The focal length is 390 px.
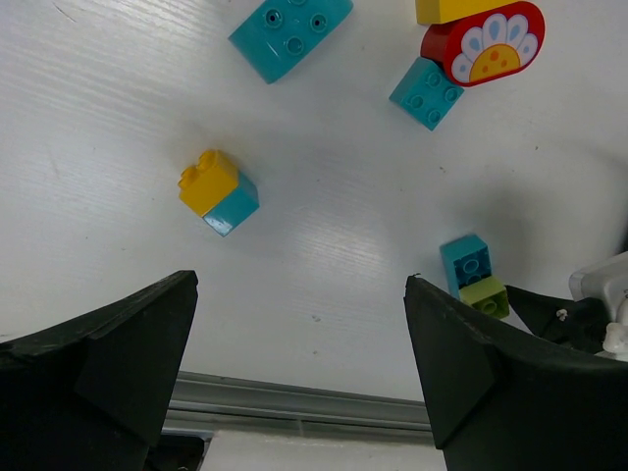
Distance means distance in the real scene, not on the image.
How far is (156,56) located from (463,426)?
234mm

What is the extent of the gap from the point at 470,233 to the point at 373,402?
216 mm

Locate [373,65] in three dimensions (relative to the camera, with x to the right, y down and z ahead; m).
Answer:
(0.038, -0.110, 0.244)

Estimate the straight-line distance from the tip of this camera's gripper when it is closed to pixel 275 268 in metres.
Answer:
0.16

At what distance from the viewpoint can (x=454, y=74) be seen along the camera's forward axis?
0.23 metres

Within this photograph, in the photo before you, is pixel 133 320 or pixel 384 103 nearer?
pixel 133 320

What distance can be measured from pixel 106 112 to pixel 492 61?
0.23 meters

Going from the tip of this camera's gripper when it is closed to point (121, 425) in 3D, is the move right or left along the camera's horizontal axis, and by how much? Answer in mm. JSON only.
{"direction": "left", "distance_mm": 41}

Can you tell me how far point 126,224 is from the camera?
0.26 meters

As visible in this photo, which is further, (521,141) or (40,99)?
(521,141)

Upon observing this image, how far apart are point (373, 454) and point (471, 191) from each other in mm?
324

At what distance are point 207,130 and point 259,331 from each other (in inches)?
6.80

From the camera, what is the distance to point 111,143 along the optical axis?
0.24 meters

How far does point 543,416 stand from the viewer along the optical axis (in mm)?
60

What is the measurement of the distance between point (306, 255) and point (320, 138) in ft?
0.30

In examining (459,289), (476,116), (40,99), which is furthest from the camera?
(459,289)

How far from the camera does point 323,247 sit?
0.30m

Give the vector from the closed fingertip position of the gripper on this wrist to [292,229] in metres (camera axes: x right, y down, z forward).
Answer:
(-0.010, -0.024, 0.140)

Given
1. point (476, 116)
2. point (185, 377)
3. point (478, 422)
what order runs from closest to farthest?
point (478, 422)
point (476, 116)
point (185, 377)

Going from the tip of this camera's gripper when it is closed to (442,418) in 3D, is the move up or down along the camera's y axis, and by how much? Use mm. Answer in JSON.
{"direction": "down", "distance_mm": 33}

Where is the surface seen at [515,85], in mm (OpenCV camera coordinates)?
(141, -107, 268)

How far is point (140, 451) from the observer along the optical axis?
105 mm

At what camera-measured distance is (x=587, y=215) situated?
33.7 cm

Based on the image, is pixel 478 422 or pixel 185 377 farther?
pixel 185 377

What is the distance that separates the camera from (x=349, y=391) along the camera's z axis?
1.285 feet

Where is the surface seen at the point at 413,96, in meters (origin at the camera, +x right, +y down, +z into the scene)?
(0.061, -0.088, 0.236)

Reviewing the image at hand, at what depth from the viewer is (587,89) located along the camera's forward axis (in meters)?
0.28
